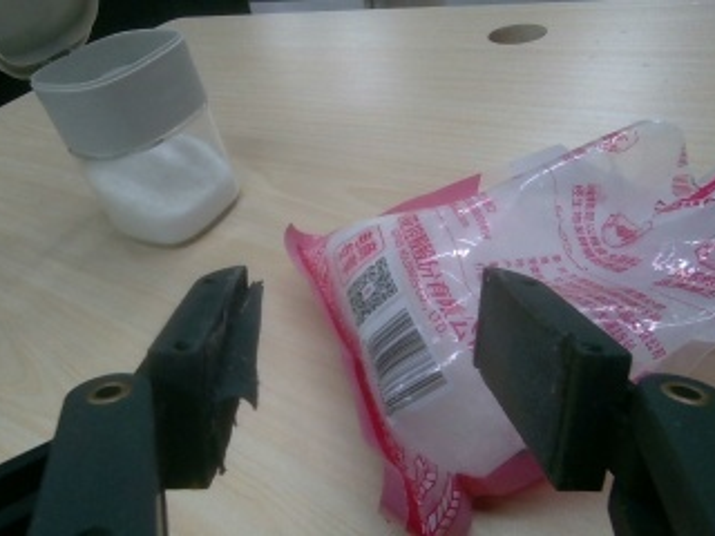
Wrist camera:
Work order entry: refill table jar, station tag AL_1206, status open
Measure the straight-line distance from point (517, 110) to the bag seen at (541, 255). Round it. 20cm
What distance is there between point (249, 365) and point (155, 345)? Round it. 2cm
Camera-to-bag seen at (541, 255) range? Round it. 17cm
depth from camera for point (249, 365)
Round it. 8cm
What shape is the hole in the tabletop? It's round, appearing as an oval from this angle.
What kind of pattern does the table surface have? Light wood grain
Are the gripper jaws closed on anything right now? No, they're open.
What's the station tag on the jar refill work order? AL_1206
